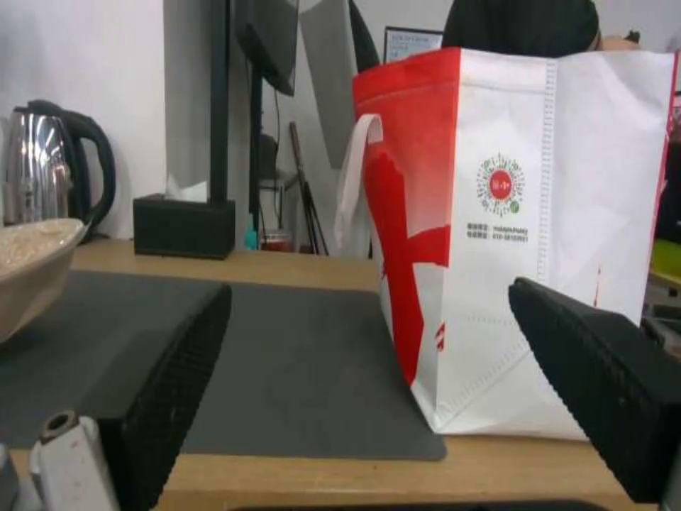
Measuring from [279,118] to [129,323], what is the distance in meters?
2.493

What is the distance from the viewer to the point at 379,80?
37.3 centimetres

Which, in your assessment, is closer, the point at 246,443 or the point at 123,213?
the point at 246,443

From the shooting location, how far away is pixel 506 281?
331 mm

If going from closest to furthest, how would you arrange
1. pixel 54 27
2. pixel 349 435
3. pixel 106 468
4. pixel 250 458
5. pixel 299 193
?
pixel 106 468, pixel 250 458, pixel 349 435, pixel 54 27, pixel 299 193

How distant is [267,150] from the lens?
2.010 metres

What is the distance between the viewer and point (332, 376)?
42.7cm

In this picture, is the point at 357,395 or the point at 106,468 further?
the point at 357,395

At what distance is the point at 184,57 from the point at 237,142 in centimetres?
34.7

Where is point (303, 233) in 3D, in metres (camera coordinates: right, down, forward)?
(-0.329, -0.166, 3.042)

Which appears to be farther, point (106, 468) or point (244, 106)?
point (244, 106)

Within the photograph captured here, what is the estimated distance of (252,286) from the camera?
66.8 cm

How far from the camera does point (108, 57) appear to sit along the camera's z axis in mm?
815

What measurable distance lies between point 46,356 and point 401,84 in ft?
1.521

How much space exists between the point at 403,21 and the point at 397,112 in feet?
8.812

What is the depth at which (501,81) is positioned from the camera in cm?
32.8

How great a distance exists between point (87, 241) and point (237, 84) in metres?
0.628

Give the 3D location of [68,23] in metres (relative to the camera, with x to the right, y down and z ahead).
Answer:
(-0.632, -0.411, 0.797)

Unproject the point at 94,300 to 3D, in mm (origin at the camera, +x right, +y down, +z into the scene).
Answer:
(-391, 48, 547)

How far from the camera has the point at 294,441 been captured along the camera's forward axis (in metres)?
0.325

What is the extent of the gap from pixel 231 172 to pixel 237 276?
0.566 m

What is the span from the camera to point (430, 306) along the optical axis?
0.349m

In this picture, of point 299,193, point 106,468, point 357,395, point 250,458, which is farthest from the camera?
point 299,193
